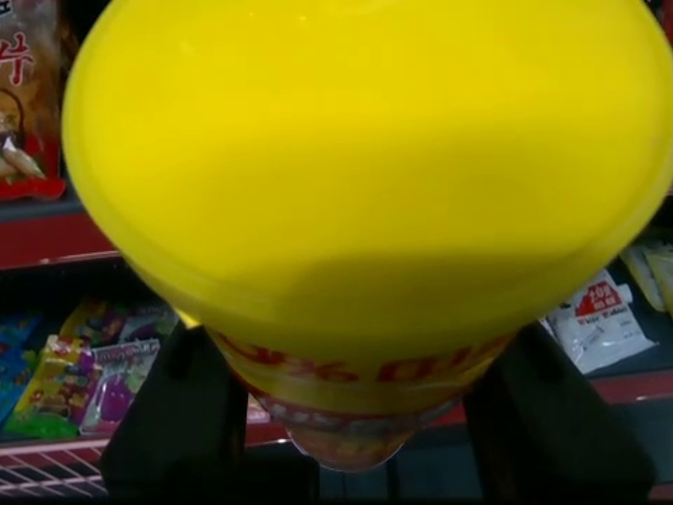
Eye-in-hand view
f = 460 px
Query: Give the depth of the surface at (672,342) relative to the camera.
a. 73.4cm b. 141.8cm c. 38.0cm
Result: a
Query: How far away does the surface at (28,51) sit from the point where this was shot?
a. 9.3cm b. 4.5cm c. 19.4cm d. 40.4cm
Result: d
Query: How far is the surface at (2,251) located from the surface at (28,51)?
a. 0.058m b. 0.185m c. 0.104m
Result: b
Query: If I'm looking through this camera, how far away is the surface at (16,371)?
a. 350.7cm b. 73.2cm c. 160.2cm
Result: b
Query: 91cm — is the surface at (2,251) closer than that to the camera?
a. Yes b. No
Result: a
